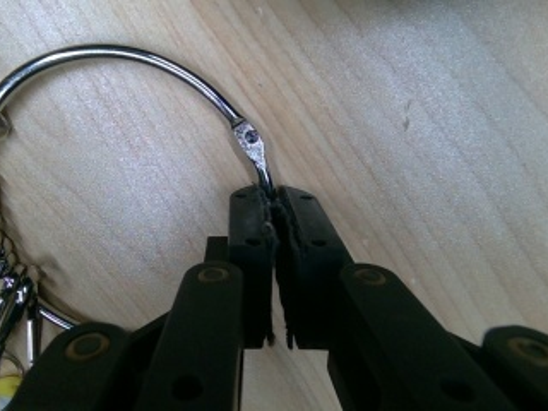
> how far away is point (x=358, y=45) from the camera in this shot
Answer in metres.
Roughly 0.096m.
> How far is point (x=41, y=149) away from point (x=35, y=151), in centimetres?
The distance is about 0.2cm.
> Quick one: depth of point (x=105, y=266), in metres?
That's 0.109m.
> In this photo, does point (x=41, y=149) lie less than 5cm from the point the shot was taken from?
no
